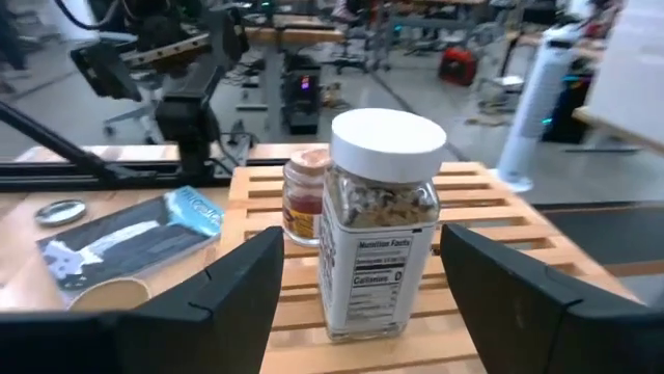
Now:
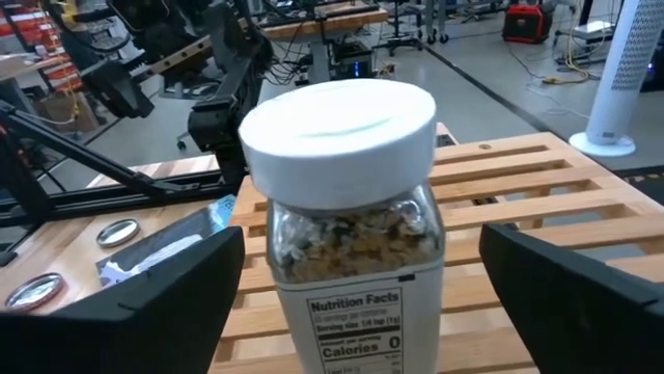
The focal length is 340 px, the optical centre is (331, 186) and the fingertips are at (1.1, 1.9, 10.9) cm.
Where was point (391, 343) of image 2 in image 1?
[396, 276]
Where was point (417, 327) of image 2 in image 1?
[413, 266]
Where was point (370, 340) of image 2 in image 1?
[385, 273]
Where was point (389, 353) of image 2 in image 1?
[392, 284]
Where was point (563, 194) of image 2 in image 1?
[485, 207]
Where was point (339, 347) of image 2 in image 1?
[365, 277]
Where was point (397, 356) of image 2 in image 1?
[396, 287]
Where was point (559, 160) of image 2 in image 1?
[485, 183]
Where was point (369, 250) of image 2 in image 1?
[400, 211]
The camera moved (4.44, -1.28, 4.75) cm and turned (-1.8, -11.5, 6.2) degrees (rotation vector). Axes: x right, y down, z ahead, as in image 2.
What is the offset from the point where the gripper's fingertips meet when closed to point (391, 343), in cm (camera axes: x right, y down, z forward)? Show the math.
In image 1: (396, 276)
Lens distortion: small
Without the rotation = (396, 276) rotated by (1.8, 11.5, -6.2) degrees = (479, 258)
Shift in x = 479 − 391 = 88 px
Pixels from centre = 479 − 331 = 148 px
Depth = (focal length × move right − pixels from centre × move ahead) / shift = (340 × 4.44 − 148 × 4.75) / 88 = (1509.6 − 703) / 88 = 806.6 / 88 = 9.2 cm
Right of the camera = (x − centre x) × depth / focal length = (391 − 331) × 9.2 / 340 = 1.6 cm
Down from the camera = (y − centre y) × depth / focal length = (343 − 186) × 9.2 / 340 = 4.2 cm
From the fingertips = (right, down, depth) − fingertips = (1.6, 4.2, 9.2) − (1.1, 1.9, 10.9) = (0.5, 2.3, -1.7) cm
Between the fingers? maybe
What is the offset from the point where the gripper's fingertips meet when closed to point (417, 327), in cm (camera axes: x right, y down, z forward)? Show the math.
In image 1: (413, 266)
Lens distortion: small
Without the rotation = (413, 266) rotated by (1.8, 11.5, -6.2) degrees = (497, 247)
Shift in x = 497 − 417 = 80 px
Pixels from centre = 497 − 331 = 166 px
Depth = (focal length × move right − pixels from centre × move ahead) / shift = (340 × 4.44 − 166 × 4.75) / 80 = (1509.6 − 788.5) / 80 = 721.1 / 80 = 9.0 cm
Right of the camera = (x − centre x) × depth / focal length = (417 − 331) × 9.0 / 340 = 2.3 cm
Down from the camera = (y − centre y) × depth / focal length = (327 − 186) × 9.0 / 340 = 3.7 cm
From the fingertips = (right, down, depth) − fingertips = (2.3, 3.7, 9.0) − (1.1, 1.9, 10.9) = (1.2, 1.8, -1.9) cm
Between the fingers? maybe
